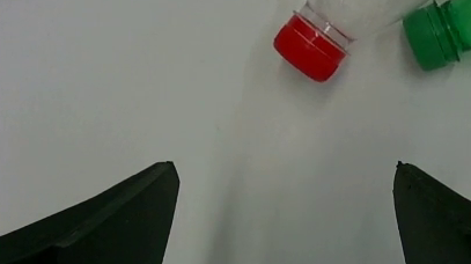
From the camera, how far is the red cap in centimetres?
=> 20 cm
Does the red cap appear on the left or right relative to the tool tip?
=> right
